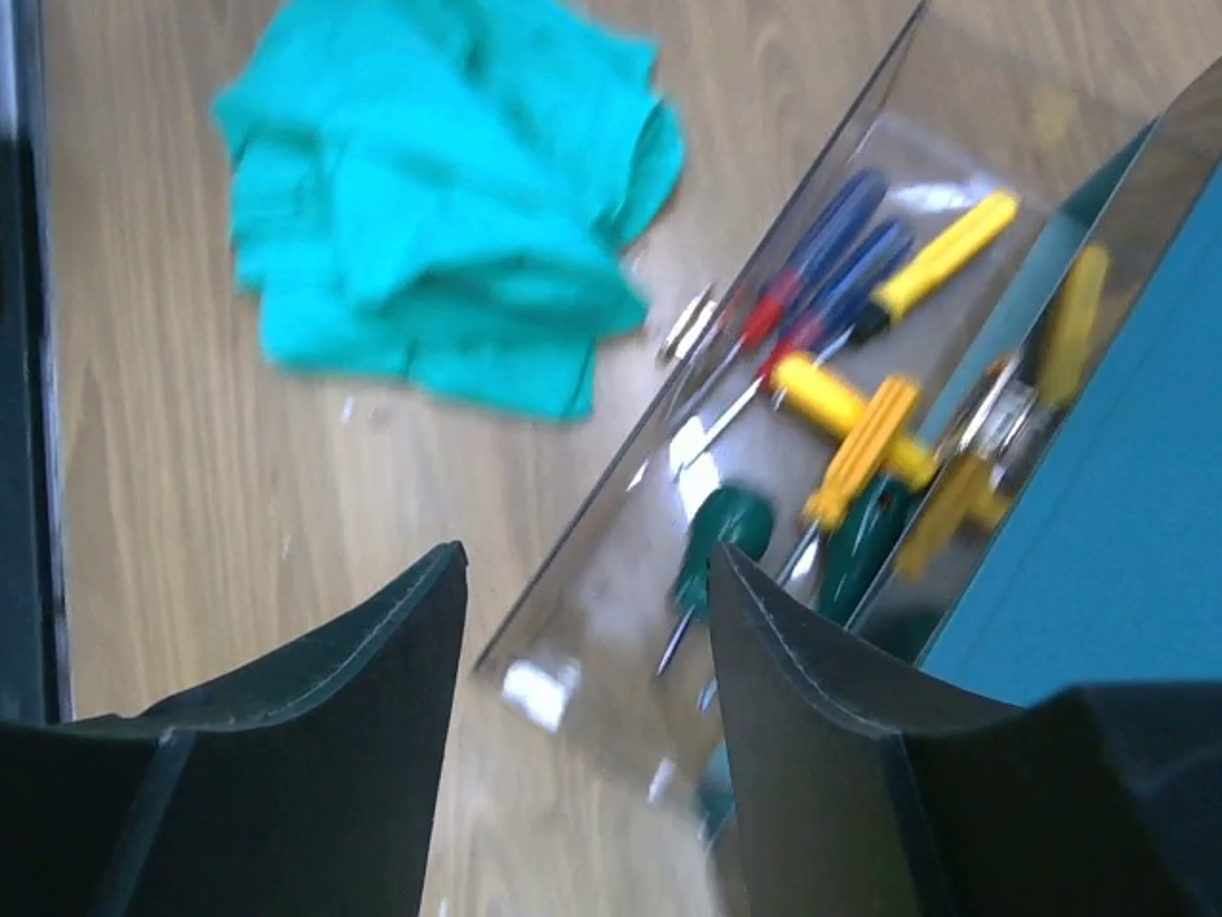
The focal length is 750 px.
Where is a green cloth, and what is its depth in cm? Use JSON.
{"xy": [451, 163], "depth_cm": 31.7}
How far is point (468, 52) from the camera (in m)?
0.348
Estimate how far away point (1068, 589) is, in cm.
17.9
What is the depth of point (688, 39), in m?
0.386
